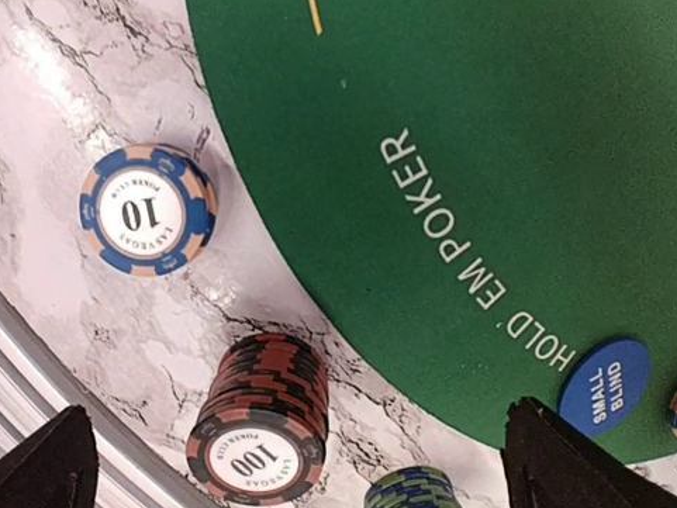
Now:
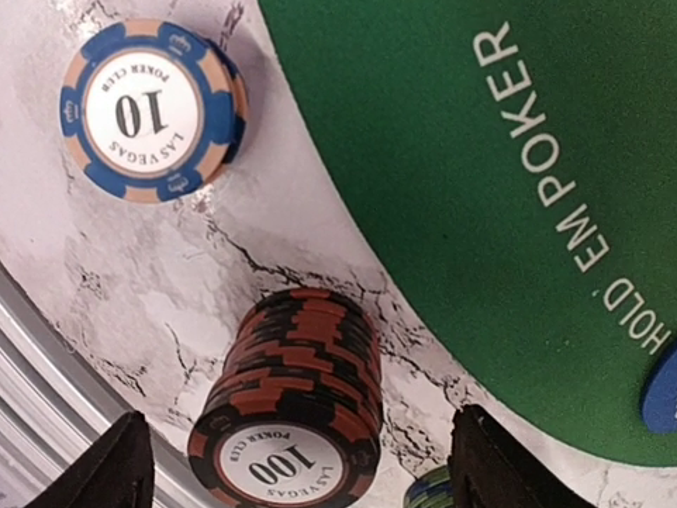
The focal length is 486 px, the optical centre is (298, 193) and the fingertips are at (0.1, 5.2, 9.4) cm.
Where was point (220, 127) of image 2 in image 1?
[197, 223]
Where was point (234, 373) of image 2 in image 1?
[216, 395]
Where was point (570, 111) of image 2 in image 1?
[461, 190]
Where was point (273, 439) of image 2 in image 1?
[247, 440]
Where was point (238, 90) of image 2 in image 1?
[209, 194]
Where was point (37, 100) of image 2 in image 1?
[55, 197]
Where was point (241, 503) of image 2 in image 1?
[227, 493]
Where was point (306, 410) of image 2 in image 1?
[267, 417]
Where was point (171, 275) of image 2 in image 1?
[165, 328]
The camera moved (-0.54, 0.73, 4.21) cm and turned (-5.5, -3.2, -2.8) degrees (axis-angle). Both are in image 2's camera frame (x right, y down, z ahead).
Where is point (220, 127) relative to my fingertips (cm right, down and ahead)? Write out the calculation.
Match in image 1: (197, 223)
Lens distortion: small
Corrected for the turn = (197, 223) rotated by (5.5, 3.2, 2.8) degrees = (225, 172)
Disparity in y = 172 - 127 = 45 px
Pixels from centre = 172 - 193 = -21 px
Depth = (focal length * move down - pixels from centre * move ahead) / disparity = (486 * 0.73 - (-21) * 4.21) / 45 = (354.78 - (-88.41)) / 45 = 443.19 / 45 = 9.8 cm
Right of the camera = (x - centre x) * depth / focal length = (220 - 298) * 9.8 / 486 = -1.6 cm
Down from the camera = (y - centre y) * depth / focal length = (127 - 193) * 9.8 / 486 = -1.3 cm
From the fingertips = (right, down, depth) - fingertips = (-1.6, -1.3, 9.8) - (0.1, 5.2, 9.4) = (-1.7, -6.5, 0.4) cm
Is that point where the fingertips would close? no
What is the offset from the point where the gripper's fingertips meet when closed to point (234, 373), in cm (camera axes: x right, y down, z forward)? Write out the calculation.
Match in image 1: (216, 395)
Lens distortion: too large to triangulate
Depth ~ 9.6 cm
Right of the camera ~ -1.3 cm
Down from the camera ~ 3.8 cm
From the fingertips = (right, down, depth) - fingertips = (-1.3, 3.8, 9.6) - (0.1, 5.2, 9.4) = (-1.4, -1.4, 0.2) cm
Is that point where the fingertips would close? maybe
